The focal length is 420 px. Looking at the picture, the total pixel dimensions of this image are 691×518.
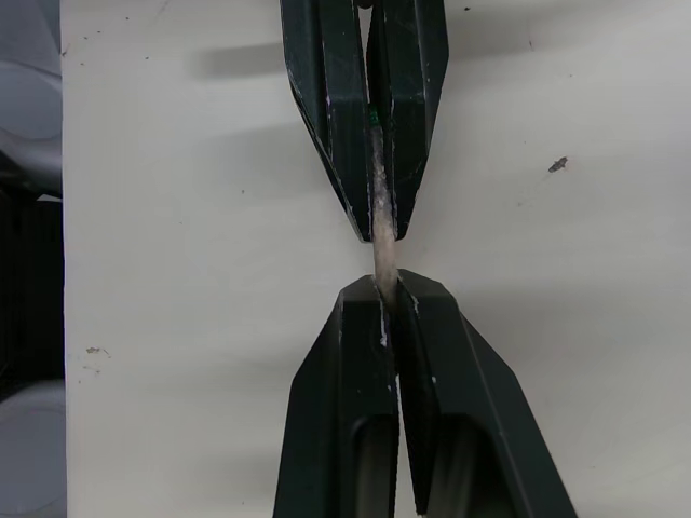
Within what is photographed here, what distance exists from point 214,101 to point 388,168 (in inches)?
3.38

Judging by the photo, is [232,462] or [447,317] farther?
[232,462]

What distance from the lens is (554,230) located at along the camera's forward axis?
130 millimetres

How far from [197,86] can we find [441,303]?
0.396 ft

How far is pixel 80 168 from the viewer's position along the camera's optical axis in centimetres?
14.2

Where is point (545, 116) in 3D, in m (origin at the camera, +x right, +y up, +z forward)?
(0.066, 0.046, 0.138)

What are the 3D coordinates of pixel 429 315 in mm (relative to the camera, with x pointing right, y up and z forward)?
(14, -10, 73)

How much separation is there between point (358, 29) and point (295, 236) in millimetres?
66

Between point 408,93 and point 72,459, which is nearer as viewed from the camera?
point 408,93

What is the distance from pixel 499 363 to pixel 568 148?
9.8 centimetres

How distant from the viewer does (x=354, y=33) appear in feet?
0.27

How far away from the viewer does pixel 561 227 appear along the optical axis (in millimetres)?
130

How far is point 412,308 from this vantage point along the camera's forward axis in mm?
76

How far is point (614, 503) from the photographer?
11.0 centimetres

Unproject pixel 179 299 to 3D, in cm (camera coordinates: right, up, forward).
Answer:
(-5.1, -1.3, 13.0)

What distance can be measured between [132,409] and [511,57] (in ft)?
0.54

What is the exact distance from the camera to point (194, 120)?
0.14 metres

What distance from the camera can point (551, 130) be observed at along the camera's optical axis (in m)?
0.14

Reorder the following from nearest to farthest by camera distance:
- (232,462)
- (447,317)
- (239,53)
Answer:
1. (447,317)
2. (232,462)
3. (239,53)

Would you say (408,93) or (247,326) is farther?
(247,326)

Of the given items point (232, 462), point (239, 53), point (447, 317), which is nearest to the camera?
point (447, 317)

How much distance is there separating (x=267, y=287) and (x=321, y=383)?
6.8 centimetres

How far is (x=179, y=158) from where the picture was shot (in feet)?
0.46
